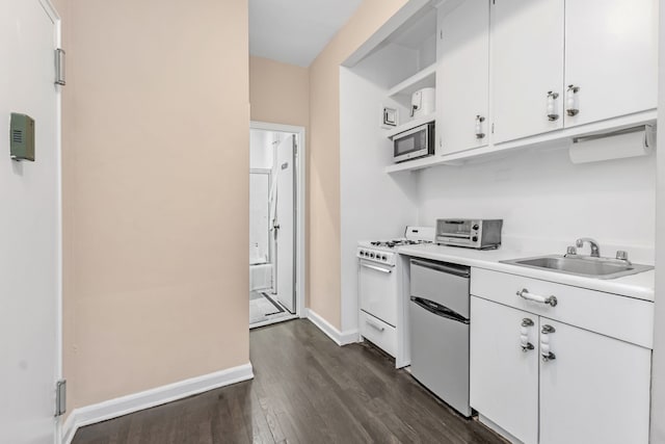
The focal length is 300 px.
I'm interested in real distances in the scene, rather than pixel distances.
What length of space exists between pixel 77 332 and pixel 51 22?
1.57 metres

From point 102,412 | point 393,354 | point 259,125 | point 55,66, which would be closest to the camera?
point 55,66

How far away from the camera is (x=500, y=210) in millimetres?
2205

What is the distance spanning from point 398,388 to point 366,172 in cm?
177

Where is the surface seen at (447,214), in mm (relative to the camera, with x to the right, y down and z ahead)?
(1011, -64, 2660)

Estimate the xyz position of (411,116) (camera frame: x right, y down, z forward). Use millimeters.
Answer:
(710, -938, 2699)

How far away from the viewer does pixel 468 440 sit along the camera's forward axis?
1.56 metres

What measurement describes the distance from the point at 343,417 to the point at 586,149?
77.8 inches

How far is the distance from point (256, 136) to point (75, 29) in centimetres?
363

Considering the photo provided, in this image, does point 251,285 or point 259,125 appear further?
point 251,285

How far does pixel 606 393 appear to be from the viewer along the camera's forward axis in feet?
3.74

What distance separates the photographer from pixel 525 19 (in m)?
1.63

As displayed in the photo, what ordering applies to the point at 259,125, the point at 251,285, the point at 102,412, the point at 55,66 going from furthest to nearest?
the point at 251,285
the point at 259,125
the point at 102,412
the point at 55,66

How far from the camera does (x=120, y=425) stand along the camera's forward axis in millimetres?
1693

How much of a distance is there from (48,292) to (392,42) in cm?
314

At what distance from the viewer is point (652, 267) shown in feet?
4.51

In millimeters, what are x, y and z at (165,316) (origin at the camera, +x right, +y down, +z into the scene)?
(-1050, 595, 1902)

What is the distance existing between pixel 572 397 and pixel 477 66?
6.03ft

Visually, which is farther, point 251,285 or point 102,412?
point 251,285

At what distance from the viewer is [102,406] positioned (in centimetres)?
174

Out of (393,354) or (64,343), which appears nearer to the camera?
(64,343)

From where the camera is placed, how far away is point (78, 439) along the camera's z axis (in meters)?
1.60

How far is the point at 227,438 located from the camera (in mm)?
1590
